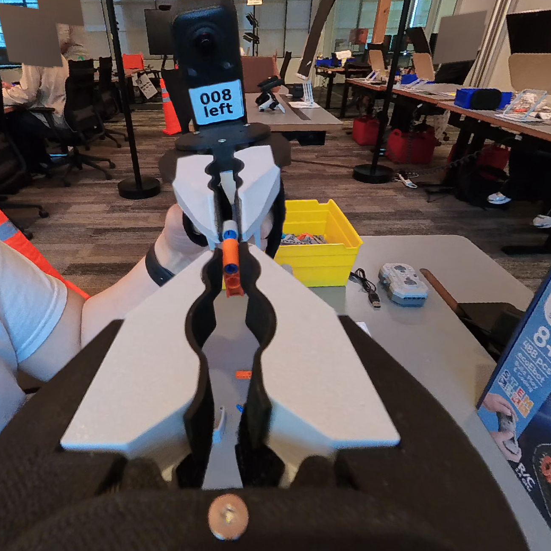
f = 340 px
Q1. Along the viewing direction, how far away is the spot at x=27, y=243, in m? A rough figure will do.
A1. 1.34 m.

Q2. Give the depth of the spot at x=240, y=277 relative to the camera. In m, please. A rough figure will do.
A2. 0.13 m.

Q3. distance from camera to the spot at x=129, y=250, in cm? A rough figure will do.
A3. 212 cm.

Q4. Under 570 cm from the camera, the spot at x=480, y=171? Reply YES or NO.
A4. YES.

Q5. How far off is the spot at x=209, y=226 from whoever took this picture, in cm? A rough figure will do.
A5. 16 cm.

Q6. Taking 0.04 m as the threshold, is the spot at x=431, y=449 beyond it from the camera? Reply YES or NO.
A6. YES.

